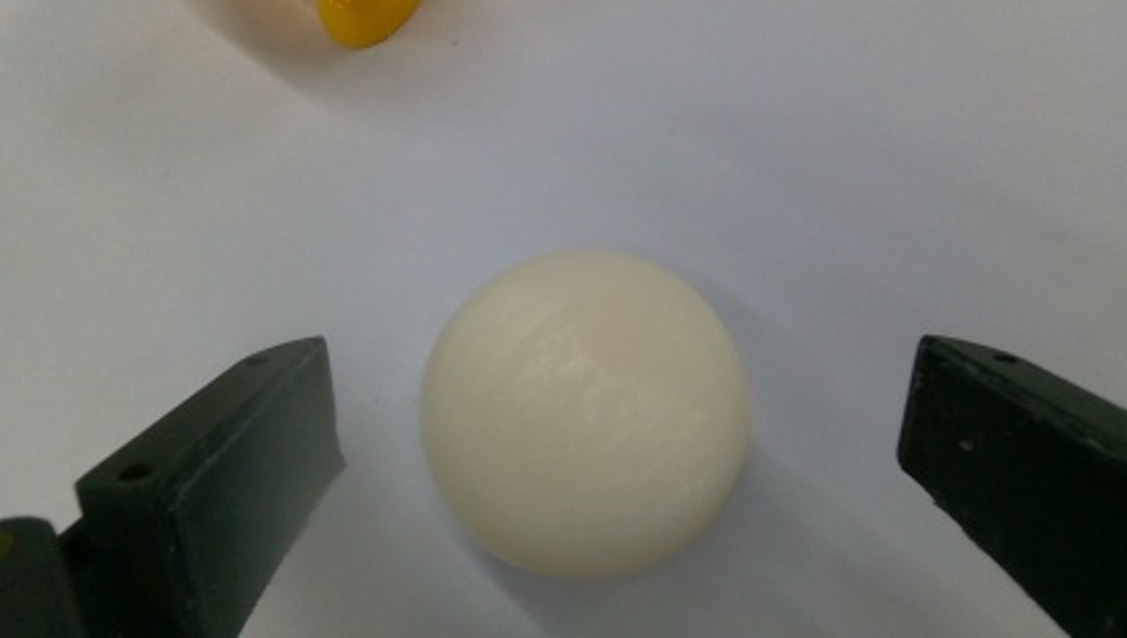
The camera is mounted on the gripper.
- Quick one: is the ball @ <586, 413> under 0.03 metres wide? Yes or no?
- no
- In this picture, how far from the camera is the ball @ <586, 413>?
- 105 millimetres
